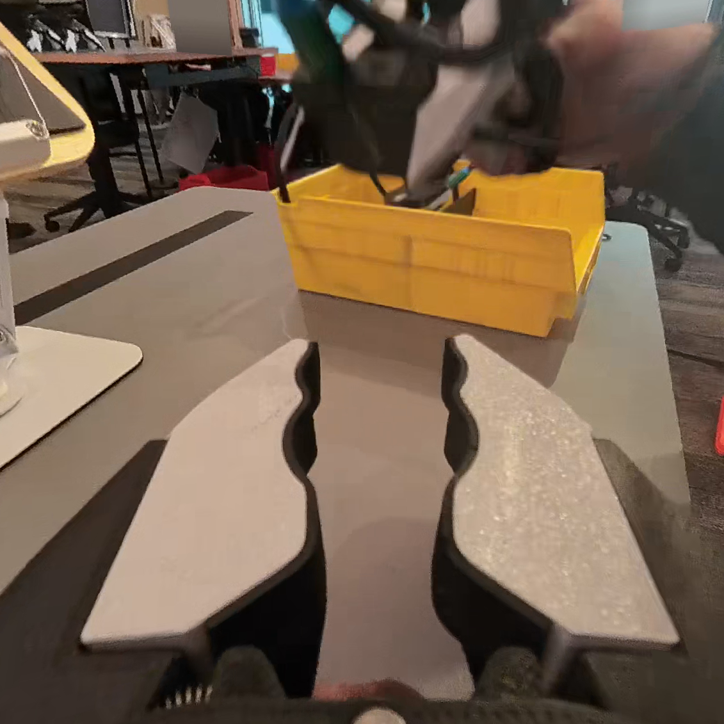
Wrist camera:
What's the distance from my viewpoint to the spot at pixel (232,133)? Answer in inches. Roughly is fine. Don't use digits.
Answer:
one hundred thirty inches
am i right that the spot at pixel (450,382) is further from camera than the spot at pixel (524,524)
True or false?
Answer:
true
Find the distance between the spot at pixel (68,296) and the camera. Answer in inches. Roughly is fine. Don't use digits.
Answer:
twenty-two inches
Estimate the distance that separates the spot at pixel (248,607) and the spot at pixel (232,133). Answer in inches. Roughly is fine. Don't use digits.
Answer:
one hundred forty-three inches
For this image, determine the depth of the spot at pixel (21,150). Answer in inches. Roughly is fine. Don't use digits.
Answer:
fourteen inches
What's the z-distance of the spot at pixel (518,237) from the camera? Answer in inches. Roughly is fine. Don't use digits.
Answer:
sixteen inches
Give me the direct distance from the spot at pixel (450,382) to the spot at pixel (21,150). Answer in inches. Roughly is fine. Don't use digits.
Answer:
fourteen inches
